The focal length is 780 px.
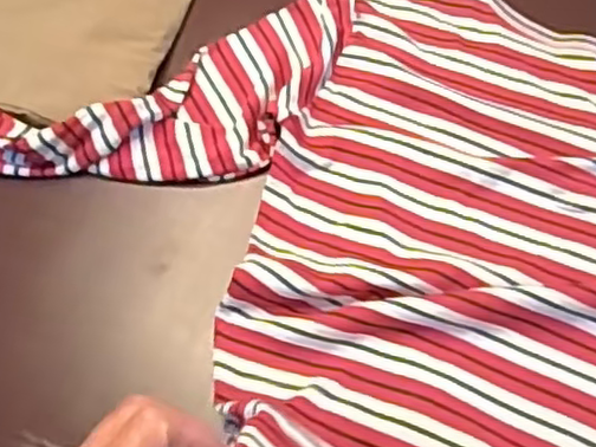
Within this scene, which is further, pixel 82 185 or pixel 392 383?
pixel 82 185

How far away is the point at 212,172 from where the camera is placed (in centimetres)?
63.3

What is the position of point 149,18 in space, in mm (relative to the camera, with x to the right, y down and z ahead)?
(-133, -186, 691)

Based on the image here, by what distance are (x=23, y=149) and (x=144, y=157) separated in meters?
0.098

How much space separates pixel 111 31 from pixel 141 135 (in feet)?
0.366

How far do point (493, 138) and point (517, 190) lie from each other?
50mm

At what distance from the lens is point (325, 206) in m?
0.610

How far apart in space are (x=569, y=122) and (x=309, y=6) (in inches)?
9.98

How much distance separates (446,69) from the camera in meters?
0.660

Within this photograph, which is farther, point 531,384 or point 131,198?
point 131,198

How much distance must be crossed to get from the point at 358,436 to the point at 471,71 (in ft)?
1.056

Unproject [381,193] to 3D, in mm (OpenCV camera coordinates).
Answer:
(66, -25, 609)

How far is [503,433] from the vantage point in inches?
20.50

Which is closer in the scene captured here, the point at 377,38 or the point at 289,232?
the point at 289,232

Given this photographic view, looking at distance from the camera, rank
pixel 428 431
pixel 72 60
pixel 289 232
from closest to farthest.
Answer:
pixel 428 431 → pixel 289 232 → pixel 72 60

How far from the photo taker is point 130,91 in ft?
2.120

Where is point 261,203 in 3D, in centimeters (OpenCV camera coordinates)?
(-2.8, -1.7, 61.8)

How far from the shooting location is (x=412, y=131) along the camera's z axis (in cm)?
63.2

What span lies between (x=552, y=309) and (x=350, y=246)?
5.96 inches

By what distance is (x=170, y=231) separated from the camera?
631mm

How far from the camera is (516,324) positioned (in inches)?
21.39

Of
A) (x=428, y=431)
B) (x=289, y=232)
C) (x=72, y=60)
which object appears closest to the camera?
(x=428, y=431)

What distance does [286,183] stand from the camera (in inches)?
24.41
